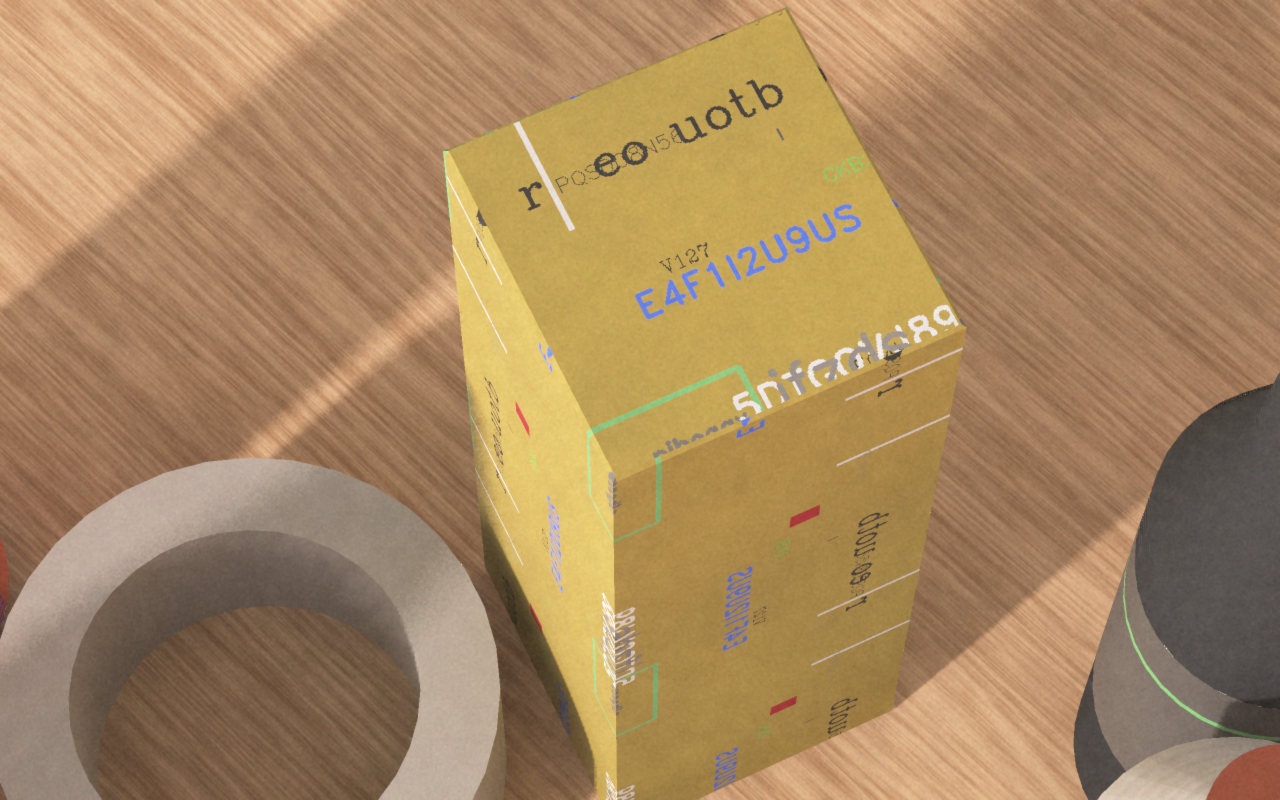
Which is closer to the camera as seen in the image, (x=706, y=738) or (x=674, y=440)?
(x=674, y=440)

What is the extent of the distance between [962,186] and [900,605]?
0.156 meters

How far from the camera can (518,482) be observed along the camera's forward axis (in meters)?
0.768

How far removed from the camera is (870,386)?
0.674 meters

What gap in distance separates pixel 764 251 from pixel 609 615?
3.51 inches

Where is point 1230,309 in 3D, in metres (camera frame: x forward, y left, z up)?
(0.905, -0.142, 0.022)

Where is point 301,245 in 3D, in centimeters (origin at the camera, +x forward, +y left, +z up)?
(91.1, 8.2, 3.7)

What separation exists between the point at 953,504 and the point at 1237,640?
0.169 m

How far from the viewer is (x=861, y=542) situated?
0.748m

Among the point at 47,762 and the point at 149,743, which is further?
the point at 149,743

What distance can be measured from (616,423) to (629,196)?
0.044 m

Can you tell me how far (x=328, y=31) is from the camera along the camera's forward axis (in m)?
0.935

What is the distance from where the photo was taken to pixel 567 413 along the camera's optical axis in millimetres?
673

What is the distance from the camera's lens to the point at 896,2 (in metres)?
0.938

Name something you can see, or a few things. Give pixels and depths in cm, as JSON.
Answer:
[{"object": "box", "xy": [700, 408], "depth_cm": 66.3}]

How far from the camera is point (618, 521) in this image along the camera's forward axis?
0.676m

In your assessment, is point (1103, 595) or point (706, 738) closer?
point (706, 738)

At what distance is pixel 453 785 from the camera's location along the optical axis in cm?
80.7
